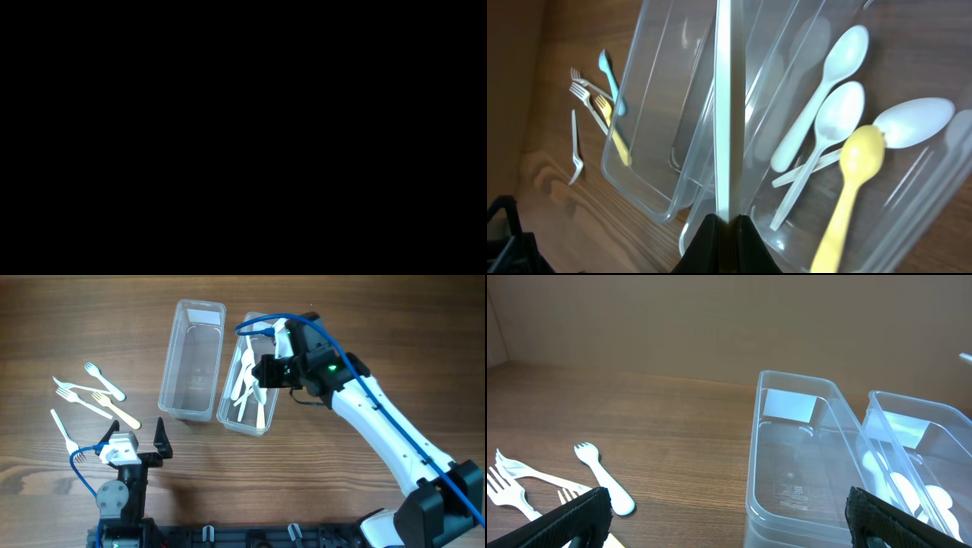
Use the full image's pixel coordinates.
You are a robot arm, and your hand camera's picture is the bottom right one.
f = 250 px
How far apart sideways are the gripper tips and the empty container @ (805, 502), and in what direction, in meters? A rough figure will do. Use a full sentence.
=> The left/right gap between the gripper fingers and the empty container @ (805, 502) measures 0.10 meters right.
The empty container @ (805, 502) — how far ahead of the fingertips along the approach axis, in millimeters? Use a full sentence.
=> The forward distance from the fingertips along the tool axis to the empty container @ (805, 502) is 162 millimeters.
